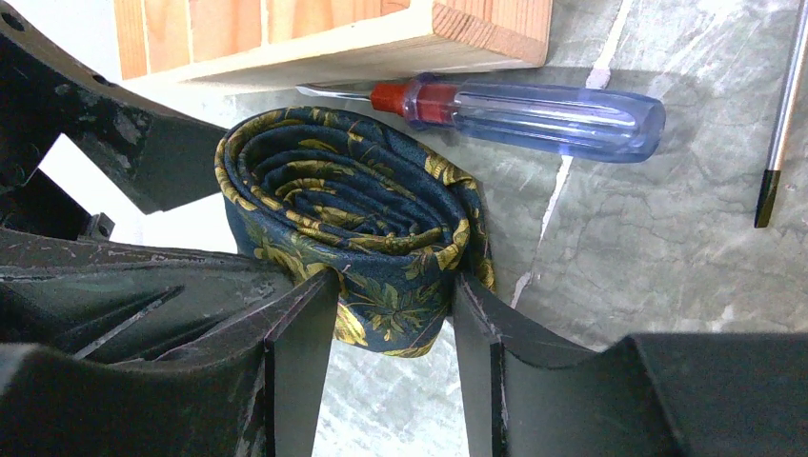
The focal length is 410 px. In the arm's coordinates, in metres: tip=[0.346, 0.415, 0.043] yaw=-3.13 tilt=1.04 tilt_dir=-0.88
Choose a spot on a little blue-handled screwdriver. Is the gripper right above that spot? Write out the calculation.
Little blue-handled screwdriver: pixel (601, 126)
Going straight down, the gripper lands at: (395, 278)
Error right in the picture ≈ 0.066 m
Error up in the picture ≈ 0.050 m
Picture right, in the arm's axes = (cos(yaw), sin(yaw)) = (cos(-3.13), sin(-3.13)) = (-1.000, -0.012)
Picture up, in the arm's axes = (-sin(yaw), cos(yaw)) = (0.012, -1.000)
Move = error right × picture right + error up × picture up = 0.066 × (-1.000, -0.012) + 0.050 × (0.012, -1.000) = (-0.065, -0.051) m
New position = tip + move = (0.346, 0.415) + (-0.065, -0.051) = (0.281, 0.364) m
Length of the move = √((-0.065)² + (-0.051)²) = 0.083 m
Lined up (within 0.02 m)? 0.083 ≥ 0.02, so no
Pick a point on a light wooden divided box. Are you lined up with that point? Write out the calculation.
Light wooden divided box: pixel (464, 26)
Going straight down, the gripper lands at: (395, 278)
Error right in the picture ≈ 0.043 m
Error up in the picture ≈ 0.074 m
Picture right, in the arm's axes = (cos(yaw), sin(yaw)) = (cos(-3.13), sin(-3.13)) = (-1.000, -0.012)
Picture up, in the arm's axes = (-sin(yaw), cos(yaw)) = (0.012, -1.000)
Move = error right × picture right + error up × picture up = 0.043 × (-1.000, -0.012) + 0.074 × (0.012, -1.000) = (-0.042, -0.075) m
New position = tip + move = (0.346, 0.415) + (-0.042, -0.075) = (0.304, 0.340) m
Length of the move = √((-0.042)² + (-0.075)²) = 0.086 m
Lined up (within 0.02 m)? 0.086 ≥ 0.02, so no
